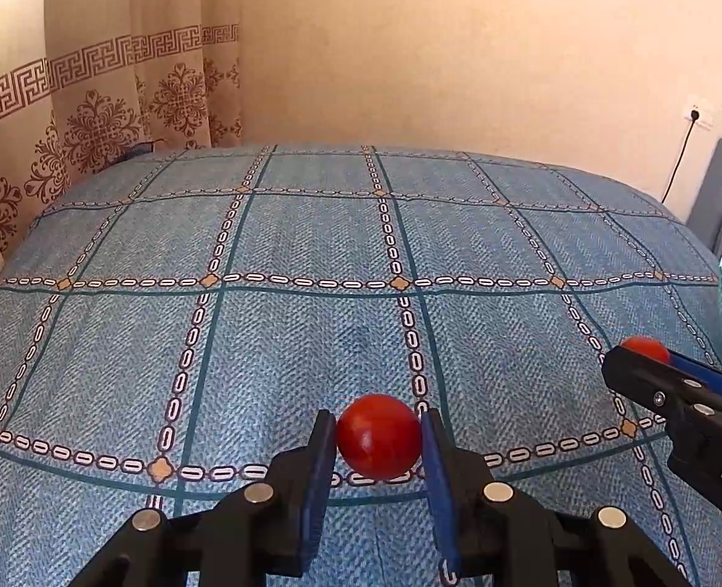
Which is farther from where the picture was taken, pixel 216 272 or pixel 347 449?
pixel 216 272

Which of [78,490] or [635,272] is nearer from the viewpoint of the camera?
[78,490]

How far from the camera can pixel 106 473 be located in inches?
5.28

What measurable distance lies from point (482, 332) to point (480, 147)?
0.990 metres

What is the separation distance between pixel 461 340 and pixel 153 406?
0.176 m

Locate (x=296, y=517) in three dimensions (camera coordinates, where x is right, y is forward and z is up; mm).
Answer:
(-14, 69, -47)

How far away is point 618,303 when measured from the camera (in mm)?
247

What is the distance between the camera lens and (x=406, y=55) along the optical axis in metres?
0.883

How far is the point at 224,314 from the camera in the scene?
0.705 ft

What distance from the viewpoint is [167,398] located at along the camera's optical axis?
16.9 cm

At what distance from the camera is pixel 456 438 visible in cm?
16.8

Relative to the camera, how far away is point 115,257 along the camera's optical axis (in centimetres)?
25.0

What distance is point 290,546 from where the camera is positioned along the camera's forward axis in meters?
0.062

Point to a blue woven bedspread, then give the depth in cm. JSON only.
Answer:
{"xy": [320, 336], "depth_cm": 21.2}

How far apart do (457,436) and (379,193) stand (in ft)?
0.796

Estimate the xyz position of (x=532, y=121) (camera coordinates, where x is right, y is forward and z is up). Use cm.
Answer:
(50.9, 98.2, 53.3)

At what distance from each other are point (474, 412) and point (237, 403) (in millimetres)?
119

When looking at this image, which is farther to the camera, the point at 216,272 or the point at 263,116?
the point at 263,116
